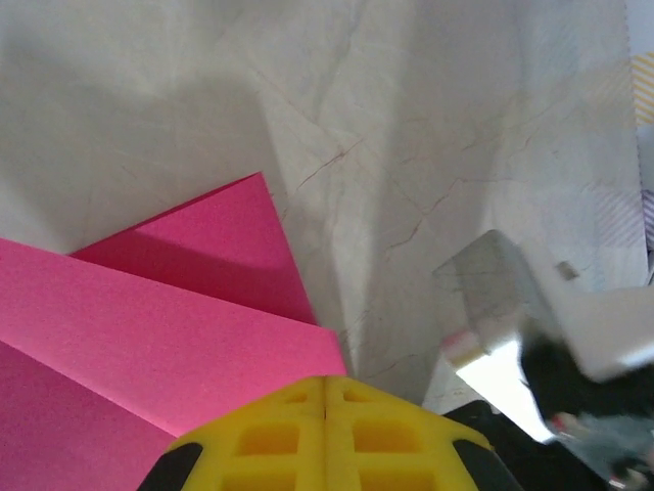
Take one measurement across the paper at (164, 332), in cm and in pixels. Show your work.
True size ~ 3.3 cm
Edge pixels: (141, 416), (177, 288)
Size in pixels = sqrt((177 - 141)**2 + (416 - 288)**2) = 133 px
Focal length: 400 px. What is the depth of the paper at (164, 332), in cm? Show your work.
Distance = focal length * true size / size in pixels = 400 * 3.3 / 133 = 9.9 cm
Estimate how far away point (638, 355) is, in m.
0.07
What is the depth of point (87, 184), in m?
0.10
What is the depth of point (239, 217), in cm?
12.3
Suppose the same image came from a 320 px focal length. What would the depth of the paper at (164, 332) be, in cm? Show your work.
Distance = focal length * true size / size in pixels = 320 * 3.3 / 133 = 7.9 cm
